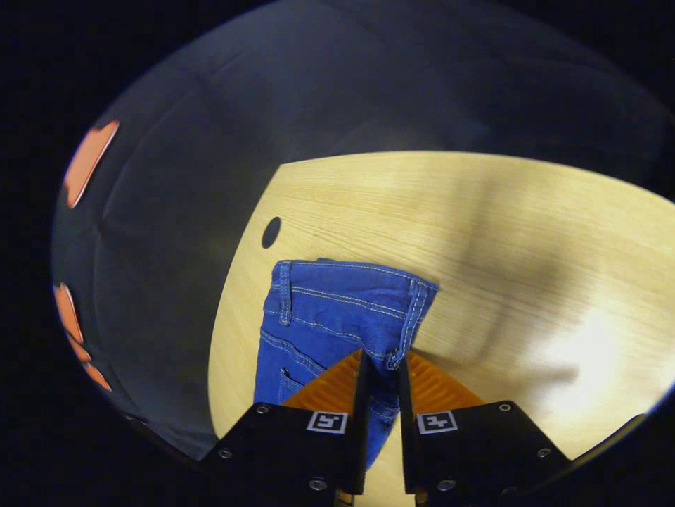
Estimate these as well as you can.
What depth would a depth sensor at the camera report for the waist at pixel 344,303 (mm)? A rough figure will do. Leave out the unit. -> 130
How far away from the viewer does the spot at pixel 295,298 sit (mm)? A rough figure will do. Leave out the unit. -> 158
Give me the depth of the spot at pixel 328,347. Measure in mm. A rough figure will do. Leave out the unit. -> 130
Work out which of the spot at pixel 469,405 and the spot at pixel 353,336 is closer to the camera. -> spot at pixel 469,405
I'm checking: the spot at pixel 342,334 further than 220 mm from the camera? -> nope
Say the depth of the spot at pixel 330,269. Measure in mm. A rough figure will do. Leave out the unit. -> 143
